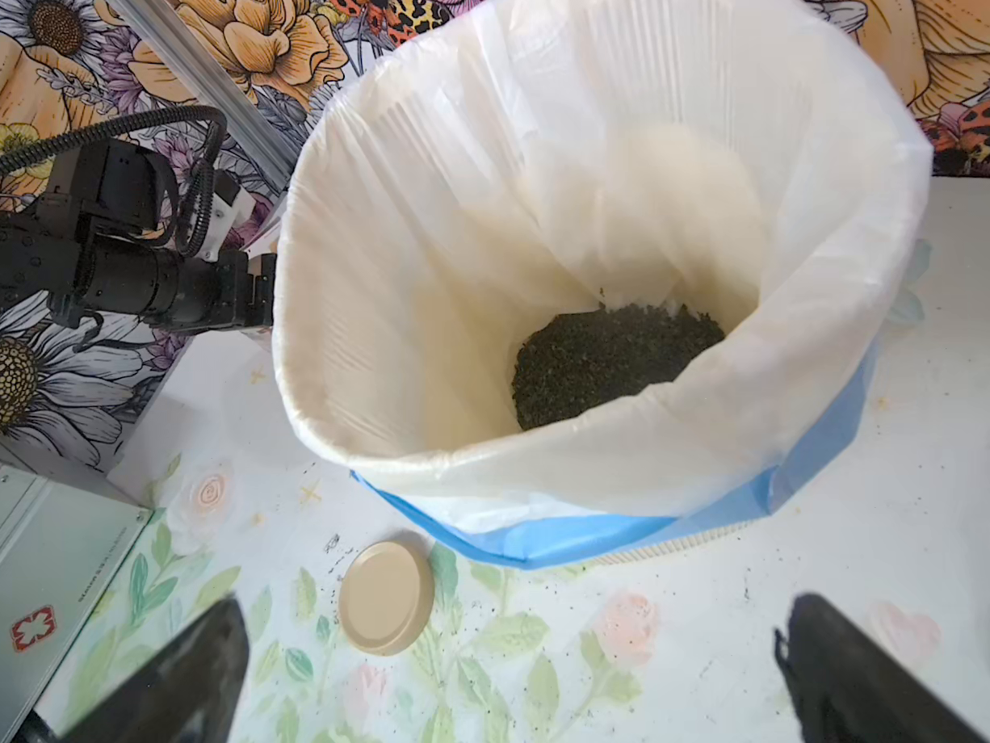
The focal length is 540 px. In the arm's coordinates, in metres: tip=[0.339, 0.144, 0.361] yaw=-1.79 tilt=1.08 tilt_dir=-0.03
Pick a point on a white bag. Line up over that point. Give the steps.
White bag: at (634, 137)
Going straight down, the gripper lands at: (693, 677)
Error right in the picture ≈ 0.026 m, ignoring height (the point only appears left of the landing spot because of the viewpoint)
Error up in the picture ≈ 0.270 m
Picture right, in the arm's axes = (cos(yaw), sin(yaw)) = (cos(-1.79), sin(-1.79)) = (-0.217, -0.976)
Picture up, in the arm's axes = (-sin(yaw), cos(yaw)) = (0.976, -0.217)
Move = error right × picture right + error up × picture up = 0.026 × (-0.217, -0.976) + 0.270 × (0.976, -0.217) = (0.258, -0.084) m
Target = tip + move = (0.339, 0.144) + (0.258, -0.084) = (0.597, 0.060) m
Distance to move = √(0.258² + (-0.084)²) = 0.271 m
Already lined up (within 0.02 m)? 0.271 ≥ 0.02, so no
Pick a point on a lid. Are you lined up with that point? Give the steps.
Lid: at (386, 588)
Going straight down, the gripper lands at: (693, 677)
Error right in the picture ≈ -0.238 m
Error up in the picture ≈ 0.060 m
Picture right, in the arm's axes = (cos(yaw), sin(yaw)) = (cos(-1.79), sin(-1.79)) = (-0.217, -0.976)
Picture up, in the arm's axes = (-sin(yaw), cos(yaw)) = (0.976, -0.217)
Move = error right × picture right + error up × picture up = -0.238 × (-0.217, -0.976) + 0.060 × (0.976, -0.217) = (0.110, 0.219) m
Target = tip + move = (0.339, 0.144) + (0.110, 0.219) = (0.449, 0.363) m
Distance to move = √(0.110² + 0.219²) = 0.245 m
Lined up (within 0.02 m)? 0.245 ≥ 0.02, so no
